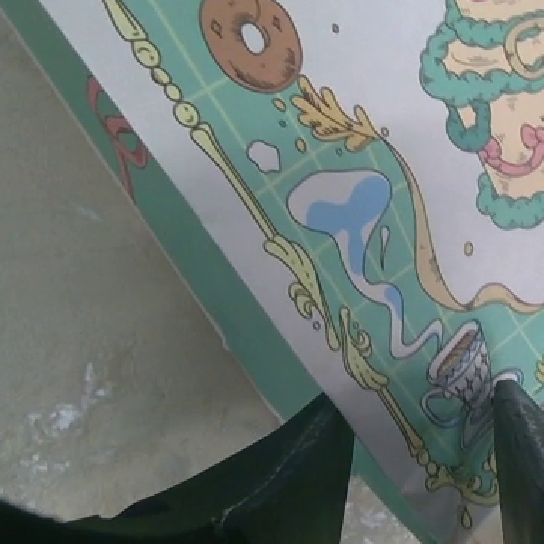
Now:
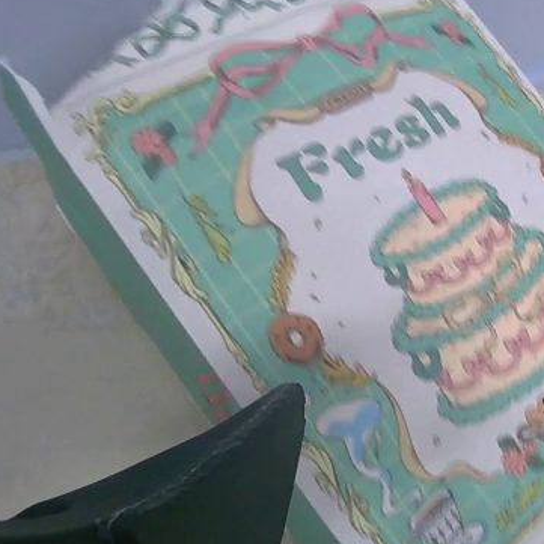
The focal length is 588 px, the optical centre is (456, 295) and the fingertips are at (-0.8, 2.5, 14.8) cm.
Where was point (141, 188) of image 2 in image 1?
out of view
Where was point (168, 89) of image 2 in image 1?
out of view
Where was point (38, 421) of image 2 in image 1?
out of view
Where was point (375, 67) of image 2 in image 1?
out of view
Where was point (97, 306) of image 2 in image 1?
out of view
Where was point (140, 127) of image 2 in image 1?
out of view
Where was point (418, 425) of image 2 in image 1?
[444, 223]
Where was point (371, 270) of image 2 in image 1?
out of view
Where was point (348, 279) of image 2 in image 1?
out of view
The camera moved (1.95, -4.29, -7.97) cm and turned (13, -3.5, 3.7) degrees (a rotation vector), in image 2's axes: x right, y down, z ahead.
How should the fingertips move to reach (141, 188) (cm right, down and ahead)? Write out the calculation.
Match in image 1: out of view, so can't triangulate
Depth ~ 21.0 cm
Right of the camera ~ -11.4 cm
Down from the camera ~ -3.9 cm
From the fingertips = (right, down, depth) - fingertips = (-11.4, -3.9, 21.0) - (-0.8, 2.5, 14.8) = (-10.6, -6.4, 6.2) cm
Would closing now pinch that exact spot? no
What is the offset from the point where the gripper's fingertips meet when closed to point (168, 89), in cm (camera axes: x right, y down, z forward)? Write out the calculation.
Match in image 1: out of view, so can't triangulate
Depth ~ 22.3 cm
Right of the camera ~ -11.1 cm
Down from the camera ~ -7.9 cm
From the fingertips = (right, down, depth) - fingertips = (-11.1, -7.9, 22.3) - (-0.8, 2.5, 14.8) = (-10.3, -10.4, 7.5) cm
Would closing now pinch that exact spot? no
